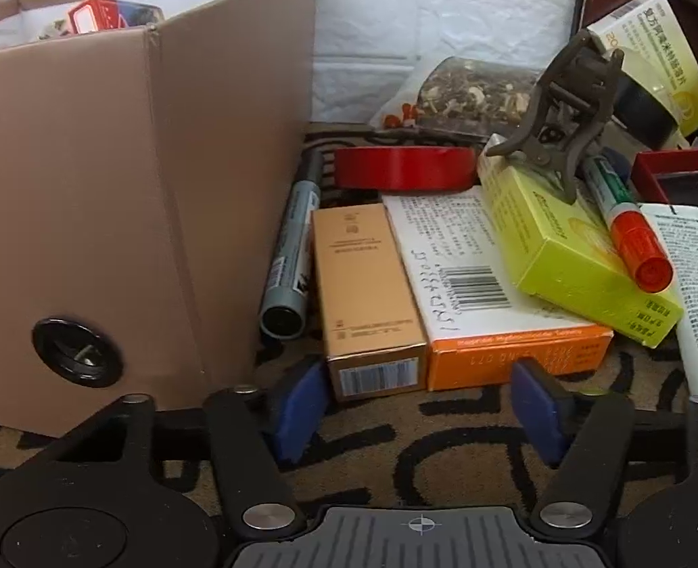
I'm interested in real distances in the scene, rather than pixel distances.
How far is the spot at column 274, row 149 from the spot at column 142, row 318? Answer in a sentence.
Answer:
The distance of the spot at column 274, row 149 from the spot at column 142, row 318 is about 11.4 cm.
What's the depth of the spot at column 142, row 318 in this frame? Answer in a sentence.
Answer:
From where the picture was taken, the spot at column 142, row 318 is about 10.7 cm away.
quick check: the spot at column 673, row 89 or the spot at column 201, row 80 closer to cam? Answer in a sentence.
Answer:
From the camera's viewpoint, the closer of the spot at column 673, row 89 and the spot at column 201, row 80 is the spot at column 201, row 80.
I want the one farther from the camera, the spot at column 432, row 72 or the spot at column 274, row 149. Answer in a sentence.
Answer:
Of the spot at column 432, row 72 and the spot at column 274, row 149, the one with the larger depth is the spot at column 432, row 72.
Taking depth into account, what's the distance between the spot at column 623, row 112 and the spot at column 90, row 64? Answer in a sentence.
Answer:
The segment joining the spot at column 623, row 112 and the spot at column 90, row 64 has a length of 23.9 cm.
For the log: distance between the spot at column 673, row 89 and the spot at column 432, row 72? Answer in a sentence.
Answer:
A string stretched from the spot at column 673, row 89 to the spot at column 432, row 72 would measure 19.8 cm.
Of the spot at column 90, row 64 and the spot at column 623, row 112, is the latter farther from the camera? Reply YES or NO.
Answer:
YES.
